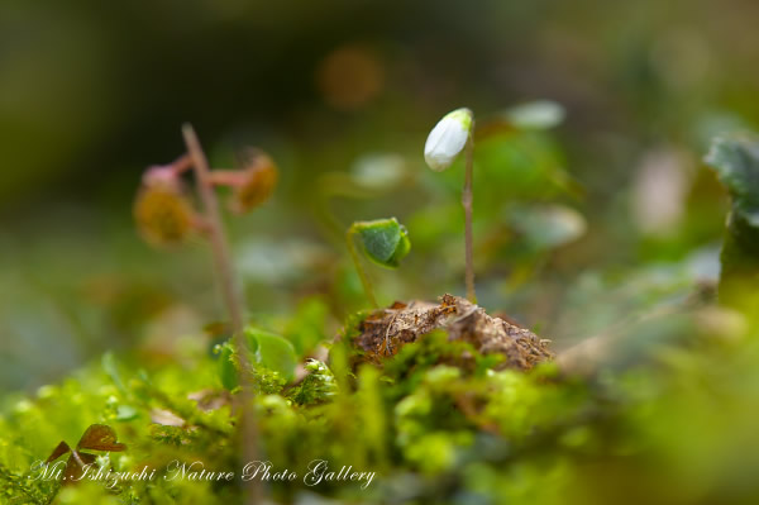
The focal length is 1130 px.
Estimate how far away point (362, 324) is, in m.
0.191
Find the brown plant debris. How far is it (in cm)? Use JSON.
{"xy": [457, 328], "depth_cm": 16.8}
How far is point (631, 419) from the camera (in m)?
0.149
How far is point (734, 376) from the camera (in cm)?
14.8
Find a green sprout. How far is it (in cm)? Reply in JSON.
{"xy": [377, 247], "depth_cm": 19.3}
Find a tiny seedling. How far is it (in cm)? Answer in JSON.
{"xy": [444, 158], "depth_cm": 19.0}
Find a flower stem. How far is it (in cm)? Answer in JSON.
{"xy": [215, 228], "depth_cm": 18.4}
